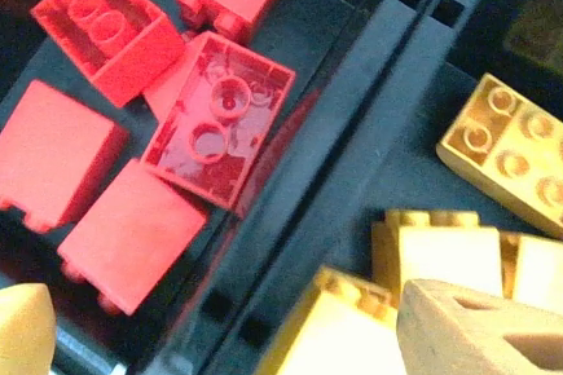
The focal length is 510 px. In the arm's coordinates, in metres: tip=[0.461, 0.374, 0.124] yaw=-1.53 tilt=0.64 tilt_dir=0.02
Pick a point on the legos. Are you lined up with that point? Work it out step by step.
Legos: pixel (220, 132)
Where the gripper would land, going straight down: (222, 291)
Error right in the picture ≈ 0.000 m
Error up in the picture ≈ 0.044 m
Picture right, in the arm's axes = (cos(yaw), sin(yaw)) = (cos(-1.53), sin(-1.53)) = (0.041, -0.999)
Picture up, in the arm's axes = (-sin(yaw), cos(yaw)) = (0.999, 0.041)
Move = error right × picture right + error up × picture up = 0.000 × (0.041, -0.999) + 0.044 × (0.999, 0.041) = (0.044, 0.002) m
Goal = tip + move = (0.461, 0.374) + (0.044, 0.002) = (0.505, 0.376) m
Distance to move = √(0.044² + 0.002²) = 0.044 m
Lined up (within 0.02 m)? 0.044 ≥ 0.02, so no
